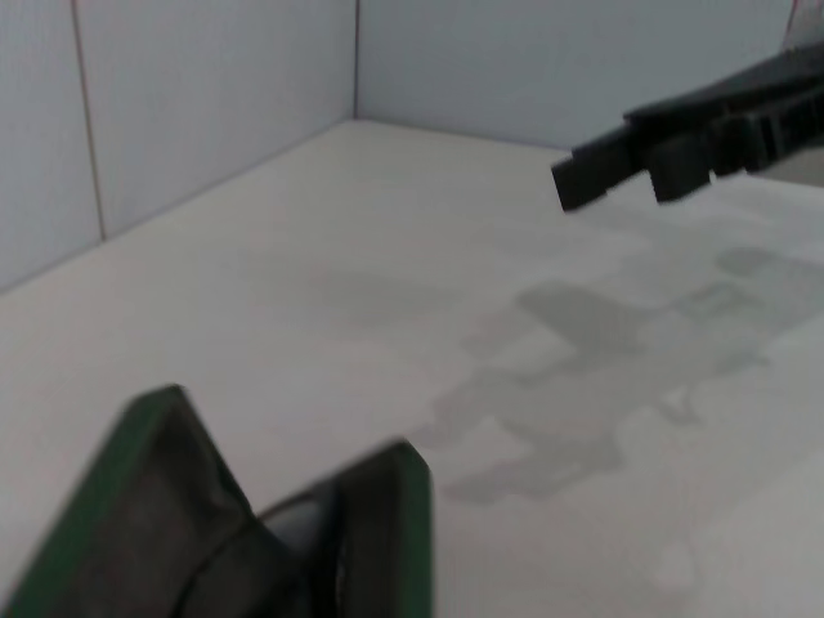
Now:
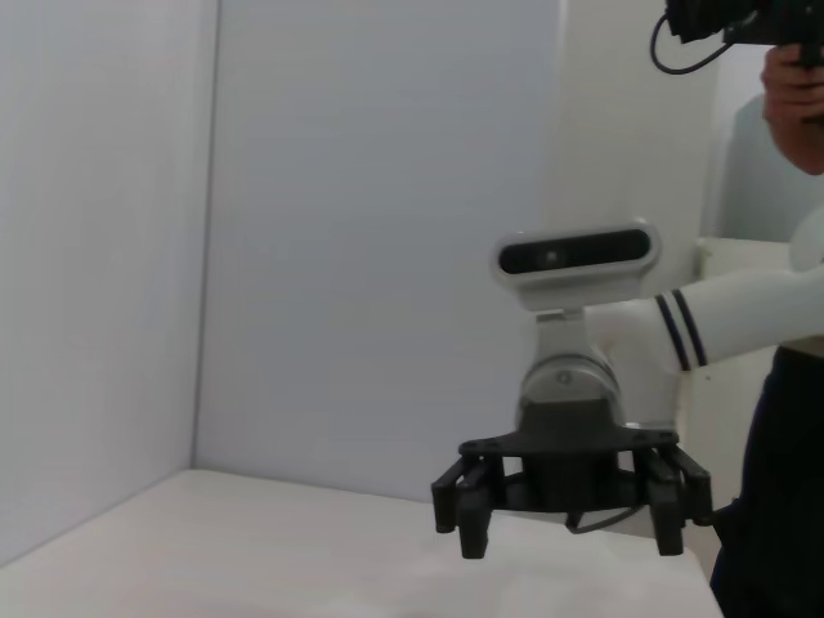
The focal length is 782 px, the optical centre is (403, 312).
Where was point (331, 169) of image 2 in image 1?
out of view
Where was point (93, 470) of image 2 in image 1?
[246, 107]
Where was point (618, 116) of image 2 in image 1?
out of view
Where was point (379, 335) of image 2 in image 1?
out of view
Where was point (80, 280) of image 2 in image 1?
out of view
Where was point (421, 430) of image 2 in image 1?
[644, 71]
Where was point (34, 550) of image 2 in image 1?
[189, 196]
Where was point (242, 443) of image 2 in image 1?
[411, 89]
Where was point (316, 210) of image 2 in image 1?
out of view
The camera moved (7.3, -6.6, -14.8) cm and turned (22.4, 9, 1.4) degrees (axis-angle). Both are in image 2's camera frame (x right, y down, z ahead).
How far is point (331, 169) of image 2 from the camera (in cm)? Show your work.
Match in image 1: out of view, so can't triangulate
Depth by eye ≈ 88.1 cm
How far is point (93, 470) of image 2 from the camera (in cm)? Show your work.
Match in image 1: (246, 107)
Lens distortion: small
Corrected for the turn = (246, 107) rotated by (-22.4, -9, -1.4) degrees = (116, 422)
Disparity in y = 422 - 470 = -48 px
Pixels from centre = 422 - 312 = 110 px
Depth = (focal length · move down - pixels from centre · move ahead) / disparity = (782 · (-6.6) - 110 · (-14.8)) / (-48) = (-5161.2 - (-1628)) / (-48) = -3533.2 / (-48) = 73.6 cm
